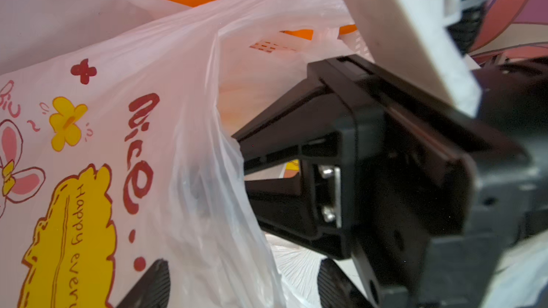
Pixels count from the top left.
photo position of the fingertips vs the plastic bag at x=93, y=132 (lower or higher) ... lower
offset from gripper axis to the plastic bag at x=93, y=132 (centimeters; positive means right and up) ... -10.8, +1.0
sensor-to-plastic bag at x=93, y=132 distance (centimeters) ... 17.7
